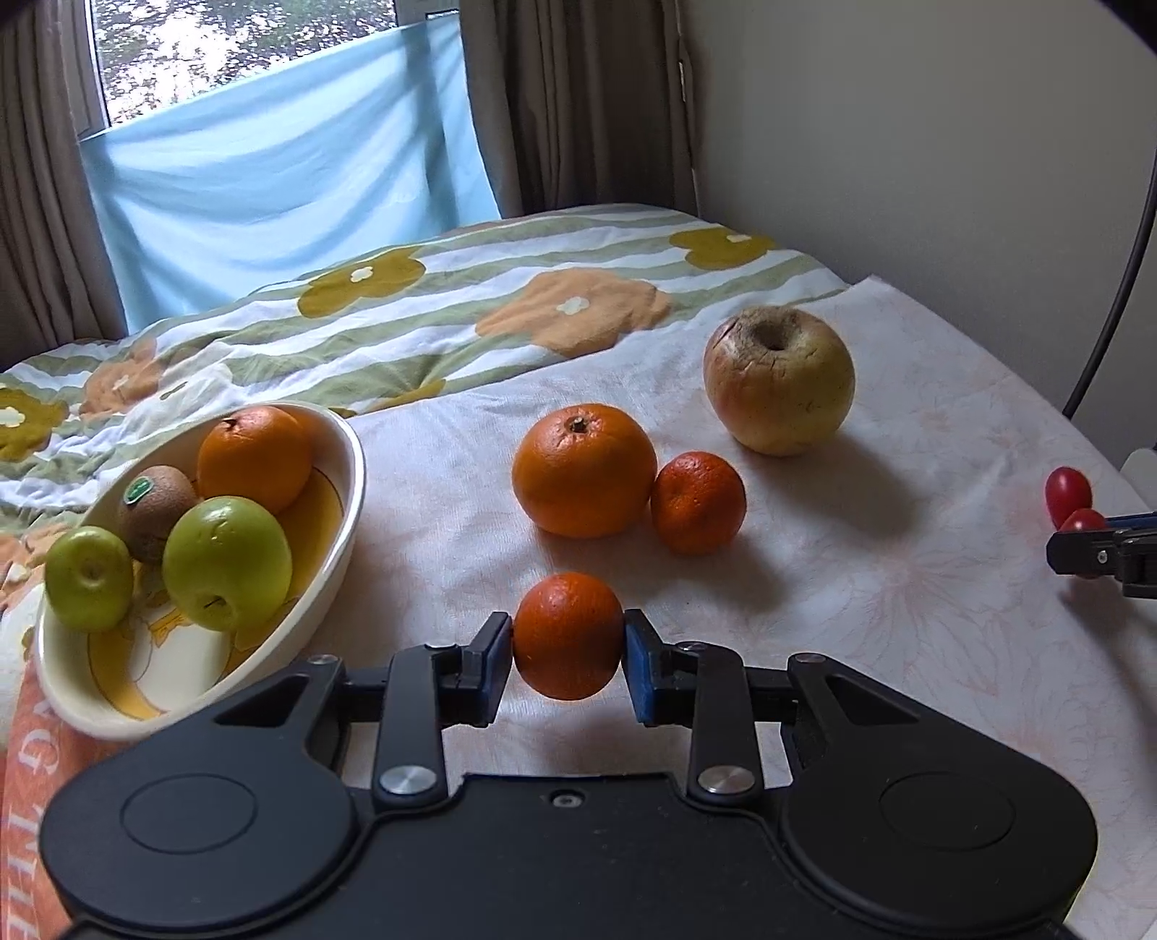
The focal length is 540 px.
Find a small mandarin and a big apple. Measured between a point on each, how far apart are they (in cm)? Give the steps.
Small mandarin: pixel (568, 635), depth ≈ 13.1 cm
Big apple: pixel (780, 390), depth ≈ 21.3 cm
Gap across the image ≈ 12.1 cm
Depth gap = 21.3 - 13.1 = 8.2 cm
Straight-line distance = √(gap across the image² + depth gap²) = √(12.1² + 8.2²) = 14.6 cm
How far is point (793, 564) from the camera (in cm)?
20.2
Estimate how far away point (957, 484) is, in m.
0.22
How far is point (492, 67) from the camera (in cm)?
100.0
